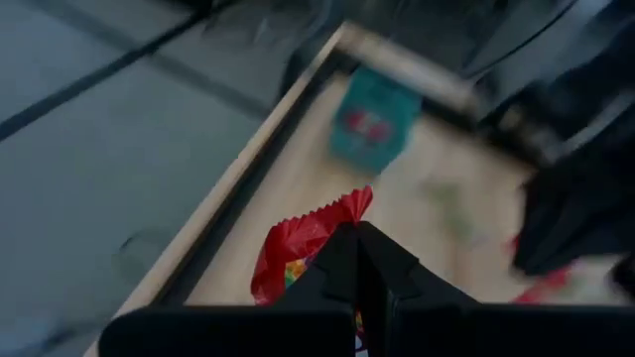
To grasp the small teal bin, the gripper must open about 9.9cm.
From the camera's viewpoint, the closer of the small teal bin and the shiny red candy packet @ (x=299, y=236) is the shiny red candy packet.
